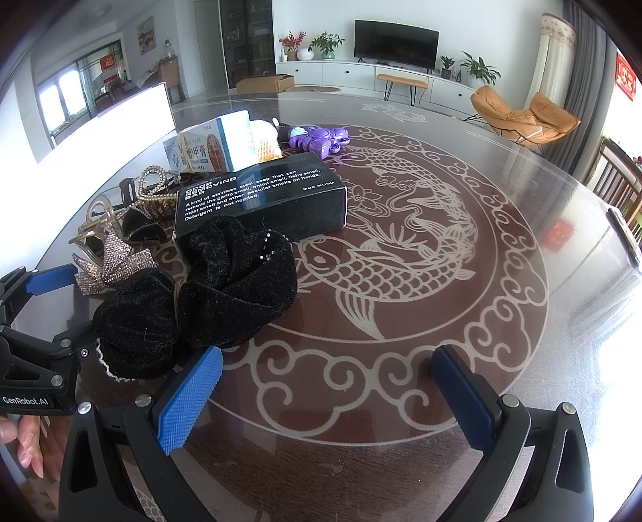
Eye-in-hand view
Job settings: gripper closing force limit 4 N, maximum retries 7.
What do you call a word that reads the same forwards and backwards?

A palindrome

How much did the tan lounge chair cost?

The photo gives no way to tell what the chair cost.

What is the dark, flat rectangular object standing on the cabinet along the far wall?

It is a flat-screen television.

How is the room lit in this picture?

Brightly, with glare and reflections

For the dark round tabletop at pixel column 501, row 305 and point column 253, row 82, whose distance to the camera is larger?

point column 253, row 82

Tell me: the black velvet scrunchie at pixel column 200, row 293 or the black box at pixel column 265, row 200, which is nearer the camera?

the black velvet scrunchie

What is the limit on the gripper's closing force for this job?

The gripper's closing force is limited to 4 N.

Estimate, in the real 3D scene, the distance from the black velvet scrunchie at pixel column 200, row 293 to the purple plastic toy at pixel column 321, row 140.

20.9 cm

